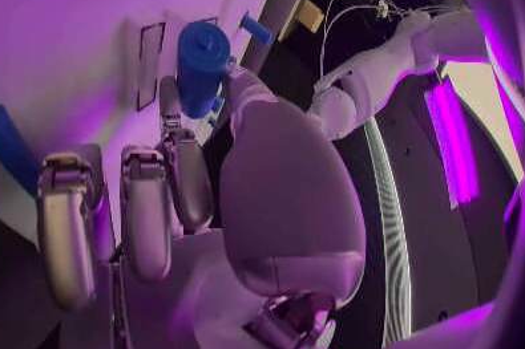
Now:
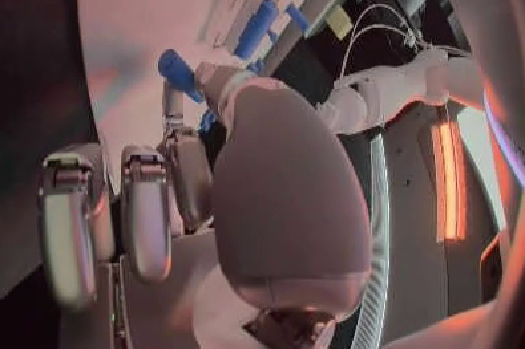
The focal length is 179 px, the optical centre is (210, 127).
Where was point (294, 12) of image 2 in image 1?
[251, 25]
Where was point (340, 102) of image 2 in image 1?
[325, 108]
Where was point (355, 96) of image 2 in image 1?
[340, 95]
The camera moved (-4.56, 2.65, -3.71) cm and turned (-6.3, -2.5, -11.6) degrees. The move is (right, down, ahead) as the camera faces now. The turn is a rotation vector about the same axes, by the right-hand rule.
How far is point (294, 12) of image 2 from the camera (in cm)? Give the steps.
In image 1: (251, 25)
Lens distortion: too large to triangulate
Depth by eye ≈ 23.1 cm
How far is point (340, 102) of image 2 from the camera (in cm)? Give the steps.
In image 1: (325, 108)
Lens distortion: too large to triangulate
Depth by eye ≈ 31.9 cm
